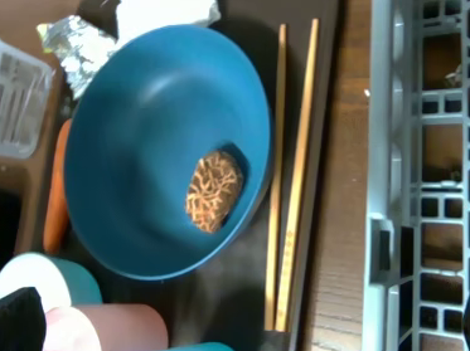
How far into the scene is the carrot, counting from the camera? (in mm) A rough figure will do. Leave out the unit.
405

How far past the fingertips, in the pointing direction, is the small pink cup? (in mm) A rough figure will do. Leave out the unit.
129

Moving forward 100 millimetres along where it's aimed, does the hand stay short of the brown food scrap?
Yes.

Determine how far the end effector tips are from the bowl near [173, 106]. (in mm) A rough figure will do. Leave out the unit.
305

Which way must you shift to be aligned with the carrot: left or right?
left

Is the small pink cup further left than the gripper is?
Yes.

